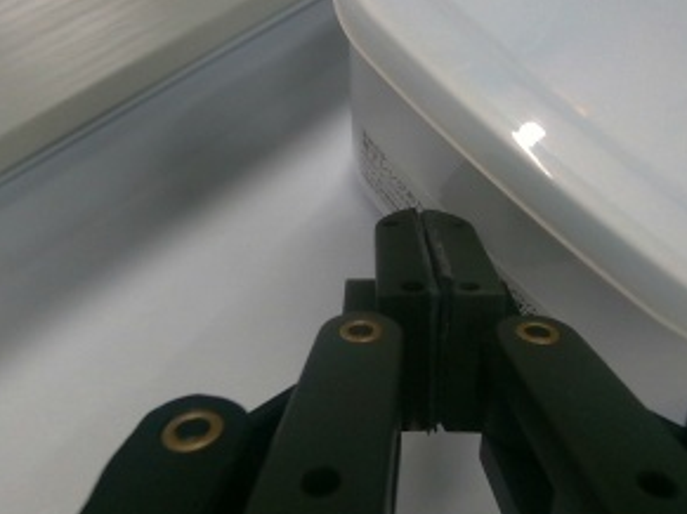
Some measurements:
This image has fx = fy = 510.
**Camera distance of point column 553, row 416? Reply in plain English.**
About 59 millimetres.

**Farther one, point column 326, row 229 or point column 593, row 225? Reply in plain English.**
It would be point column 326, row 229.

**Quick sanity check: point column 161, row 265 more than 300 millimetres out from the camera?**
No.

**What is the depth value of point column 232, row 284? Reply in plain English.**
134 millimetres or so.

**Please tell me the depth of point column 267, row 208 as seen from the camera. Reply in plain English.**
Approximately 144 millimetres.

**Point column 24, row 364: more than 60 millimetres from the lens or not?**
Yes.

